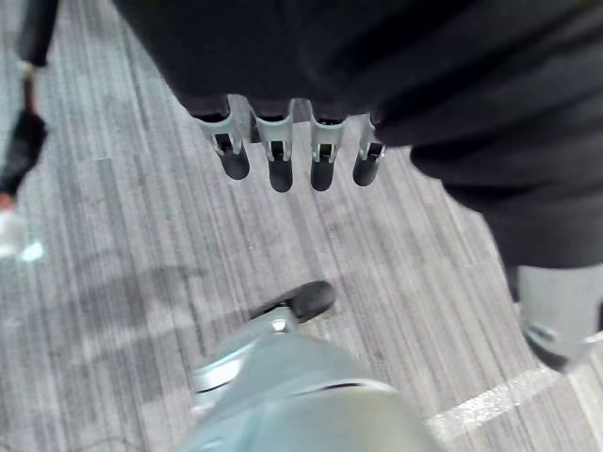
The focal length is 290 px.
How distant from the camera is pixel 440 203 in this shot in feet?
2.26

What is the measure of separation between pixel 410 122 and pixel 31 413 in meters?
0.66

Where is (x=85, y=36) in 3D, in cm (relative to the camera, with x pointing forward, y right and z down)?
(60.0, -45.9, -42.6)

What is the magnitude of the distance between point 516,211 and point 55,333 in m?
0.64

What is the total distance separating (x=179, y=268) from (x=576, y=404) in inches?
34.61

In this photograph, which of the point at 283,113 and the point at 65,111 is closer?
the point at 283,113

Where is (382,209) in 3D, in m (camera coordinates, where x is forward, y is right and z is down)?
(0.657, 0.165, -0.076)

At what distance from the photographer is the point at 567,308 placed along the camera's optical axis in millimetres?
88

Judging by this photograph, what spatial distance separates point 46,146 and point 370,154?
0.66m

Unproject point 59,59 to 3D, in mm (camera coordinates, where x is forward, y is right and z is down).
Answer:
(582, -497, -367)

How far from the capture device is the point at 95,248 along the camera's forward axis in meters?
0.53

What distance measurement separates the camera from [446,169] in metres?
0.07

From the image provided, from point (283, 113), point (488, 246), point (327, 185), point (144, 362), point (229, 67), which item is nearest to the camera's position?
point (229, 67)

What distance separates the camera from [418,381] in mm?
575

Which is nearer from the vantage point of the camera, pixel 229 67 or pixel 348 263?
pixel 229 67

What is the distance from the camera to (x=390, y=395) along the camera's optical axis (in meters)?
0.21

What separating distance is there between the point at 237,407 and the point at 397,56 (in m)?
0.21

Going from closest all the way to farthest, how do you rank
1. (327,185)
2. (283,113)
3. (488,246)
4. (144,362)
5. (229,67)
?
(229,67) → (283,113) → (327,185) → (144,362) → (488,246)

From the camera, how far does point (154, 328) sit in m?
0.51

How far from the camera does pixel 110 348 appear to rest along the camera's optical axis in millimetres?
491

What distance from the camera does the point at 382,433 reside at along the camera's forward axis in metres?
0.16

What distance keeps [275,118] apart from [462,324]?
2.087 ft
